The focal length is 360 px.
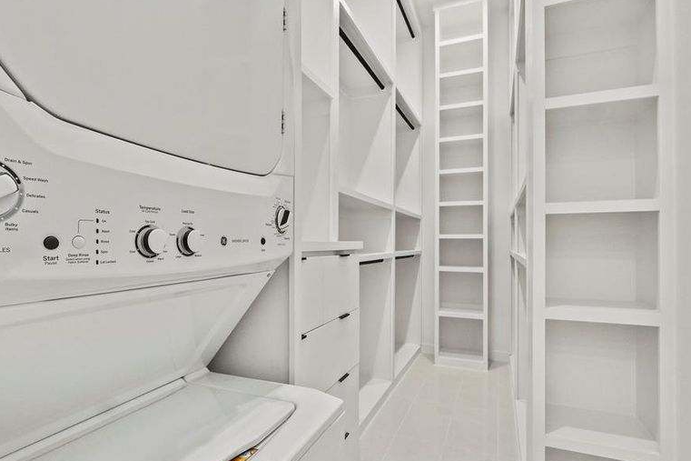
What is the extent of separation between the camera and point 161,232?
0.55 m

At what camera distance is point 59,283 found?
446mm

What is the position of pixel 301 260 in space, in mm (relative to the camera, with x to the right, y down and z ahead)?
(-124, 84, 990)

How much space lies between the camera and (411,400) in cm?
225

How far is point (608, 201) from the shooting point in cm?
111

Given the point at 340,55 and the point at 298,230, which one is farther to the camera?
the point at 340,55

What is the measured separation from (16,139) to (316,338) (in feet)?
2.85

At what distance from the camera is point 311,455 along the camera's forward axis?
0.64 meters

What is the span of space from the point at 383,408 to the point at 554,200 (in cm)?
155

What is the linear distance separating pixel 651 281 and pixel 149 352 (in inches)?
56.2

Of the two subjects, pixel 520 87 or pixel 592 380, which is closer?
pixel 592 380

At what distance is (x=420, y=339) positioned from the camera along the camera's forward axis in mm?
3231

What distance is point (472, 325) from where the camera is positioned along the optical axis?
10.2 ft

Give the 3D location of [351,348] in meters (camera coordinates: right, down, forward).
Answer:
(0.03, 0.47, 1.40)

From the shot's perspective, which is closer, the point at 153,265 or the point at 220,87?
the point at 153,265

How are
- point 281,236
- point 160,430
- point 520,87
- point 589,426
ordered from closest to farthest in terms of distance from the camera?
point 160,430
point 281,236
point 589,426
point 520,87

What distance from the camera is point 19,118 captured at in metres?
0.40

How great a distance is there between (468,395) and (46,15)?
2.59m

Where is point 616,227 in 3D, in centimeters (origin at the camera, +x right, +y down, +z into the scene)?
(94, -1, 123)

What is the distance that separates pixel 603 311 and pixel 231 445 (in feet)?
3.71

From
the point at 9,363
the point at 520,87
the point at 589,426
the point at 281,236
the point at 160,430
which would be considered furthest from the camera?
the point at 520,87

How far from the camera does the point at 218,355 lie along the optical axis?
3.30 feet

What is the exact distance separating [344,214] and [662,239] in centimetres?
187
